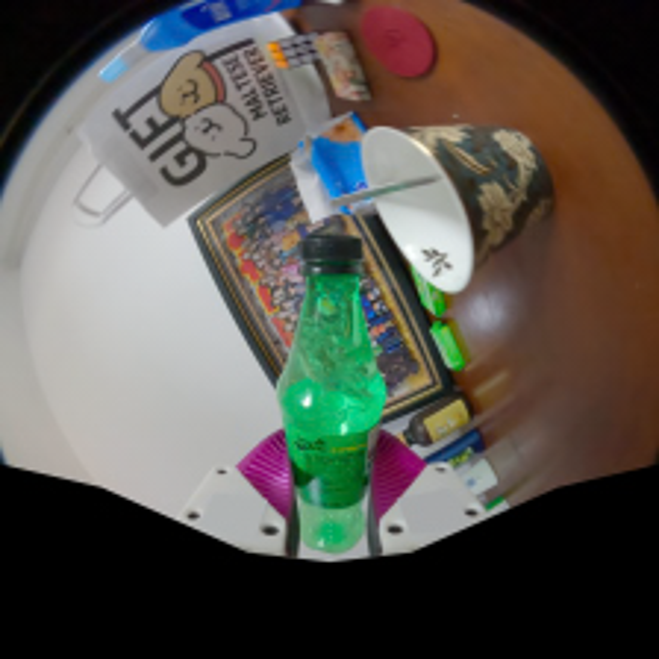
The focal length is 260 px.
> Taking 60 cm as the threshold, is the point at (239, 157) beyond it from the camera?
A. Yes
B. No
B.
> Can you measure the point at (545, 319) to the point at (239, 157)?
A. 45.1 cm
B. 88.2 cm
A.
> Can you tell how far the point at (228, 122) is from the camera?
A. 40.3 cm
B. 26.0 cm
B.
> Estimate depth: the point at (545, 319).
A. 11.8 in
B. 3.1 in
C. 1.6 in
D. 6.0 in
D.
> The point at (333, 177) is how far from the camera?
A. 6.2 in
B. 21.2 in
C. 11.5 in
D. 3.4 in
C.
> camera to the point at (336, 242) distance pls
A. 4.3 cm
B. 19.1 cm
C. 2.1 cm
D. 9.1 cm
D.
